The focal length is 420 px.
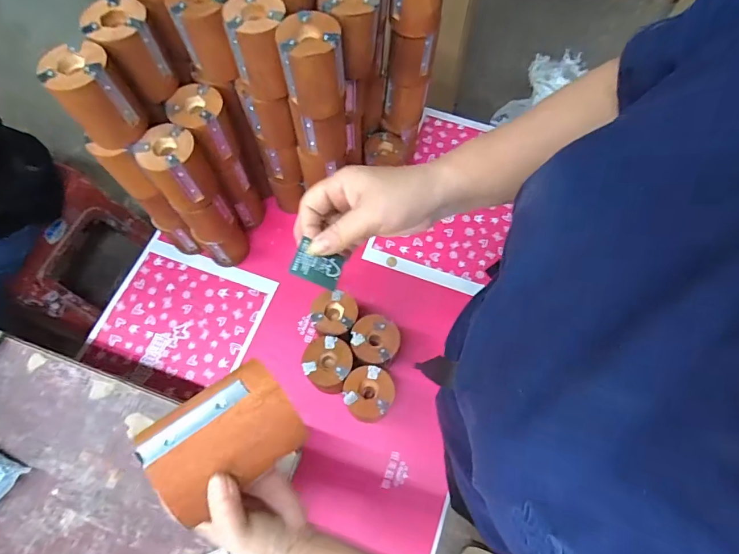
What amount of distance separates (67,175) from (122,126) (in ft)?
1.503

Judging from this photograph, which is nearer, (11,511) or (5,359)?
(11,511)

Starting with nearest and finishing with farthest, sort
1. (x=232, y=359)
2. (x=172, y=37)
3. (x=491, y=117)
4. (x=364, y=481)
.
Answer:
(x=172, y=37)
(x=364, y=481)
(x=232, y=359)
(x=491, y=117)

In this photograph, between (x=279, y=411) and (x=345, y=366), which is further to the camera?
(x=345, y=366)

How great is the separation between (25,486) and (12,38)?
187.3 cm

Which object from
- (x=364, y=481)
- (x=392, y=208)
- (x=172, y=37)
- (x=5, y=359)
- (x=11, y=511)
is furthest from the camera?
(x=364, y=481)

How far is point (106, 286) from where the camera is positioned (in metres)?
1.384

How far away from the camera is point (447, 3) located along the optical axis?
1.029 m

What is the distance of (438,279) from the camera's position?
2.687 feet

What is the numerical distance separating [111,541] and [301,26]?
62.9 cm

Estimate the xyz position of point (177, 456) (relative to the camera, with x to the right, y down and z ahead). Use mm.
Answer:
(-128, 120, 278)

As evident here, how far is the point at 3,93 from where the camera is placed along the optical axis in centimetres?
154.0

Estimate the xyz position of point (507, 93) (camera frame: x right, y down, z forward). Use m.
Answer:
(0.577, -0.768, 1.767)

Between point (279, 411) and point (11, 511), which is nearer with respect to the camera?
point (279, 411)

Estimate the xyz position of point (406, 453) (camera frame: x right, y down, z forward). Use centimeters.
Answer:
(6.2, 29.7, 70.4)

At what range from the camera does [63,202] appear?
0.855 meters

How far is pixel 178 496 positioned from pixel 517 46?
6.384ft

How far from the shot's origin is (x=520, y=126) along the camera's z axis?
31.2cm

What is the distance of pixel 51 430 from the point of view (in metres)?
0.497

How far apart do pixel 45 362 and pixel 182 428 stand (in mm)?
361

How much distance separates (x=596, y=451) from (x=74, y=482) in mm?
552

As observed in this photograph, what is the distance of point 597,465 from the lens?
6.39 inches

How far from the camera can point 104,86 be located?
1.651 ft
